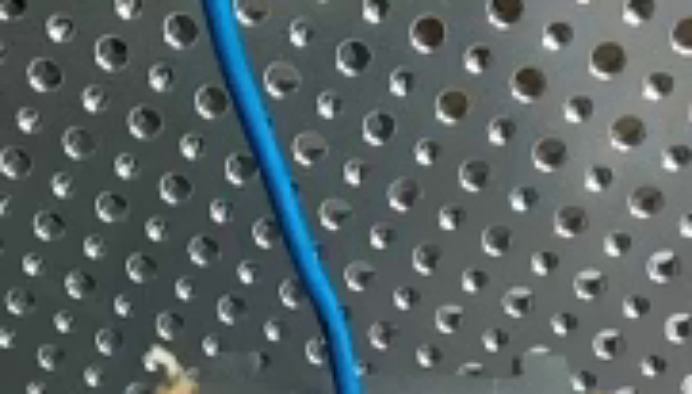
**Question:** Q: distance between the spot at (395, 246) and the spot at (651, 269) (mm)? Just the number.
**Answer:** 70

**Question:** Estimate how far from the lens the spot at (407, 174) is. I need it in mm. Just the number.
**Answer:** 305

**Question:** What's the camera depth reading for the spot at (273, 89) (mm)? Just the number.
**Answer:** 301

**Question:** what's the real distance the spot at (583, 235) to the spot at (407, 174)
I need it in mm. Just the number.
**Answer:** 50

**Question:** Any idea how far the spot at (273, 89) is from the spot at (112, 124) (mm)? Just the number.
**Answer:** 45

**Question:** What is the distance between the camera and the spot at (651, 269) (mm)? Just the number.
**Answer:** 309

